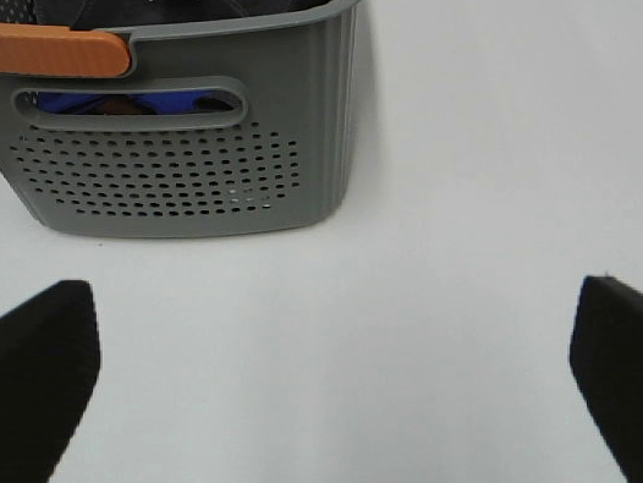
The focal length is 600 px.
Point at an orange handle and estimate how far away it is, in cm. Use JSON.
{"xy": [29, 49], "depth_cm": 26.6}
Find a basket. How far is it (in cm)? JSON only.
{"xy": [258, 165], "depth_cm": 36.1}
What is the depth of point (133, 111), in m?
0.338
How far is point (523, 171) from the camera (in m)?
0.467
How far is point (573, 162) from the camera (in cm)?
47.5
